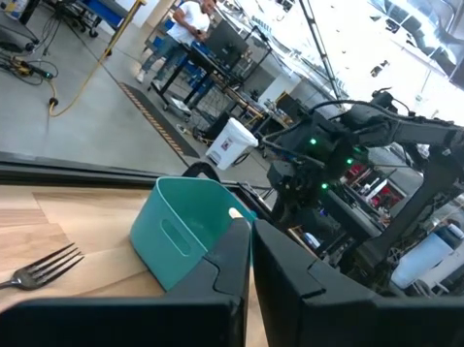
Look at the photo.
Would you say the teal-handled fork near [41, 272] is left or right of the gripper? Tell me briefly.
Left, no doubt.

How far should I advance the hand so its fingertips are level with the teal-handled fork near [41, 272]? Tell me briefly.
About 12.0 centimeters along the axis.

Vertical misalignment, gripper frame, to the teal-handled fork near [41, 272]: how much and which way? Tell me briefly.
Nudge it 10.7 centimeters down.

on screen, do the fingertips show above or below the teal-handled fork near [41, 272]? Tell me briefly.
In the photo, the fingertips are above the teal-handled fork near [41, 272].

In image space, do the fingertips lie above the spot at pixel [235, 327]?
Yes.

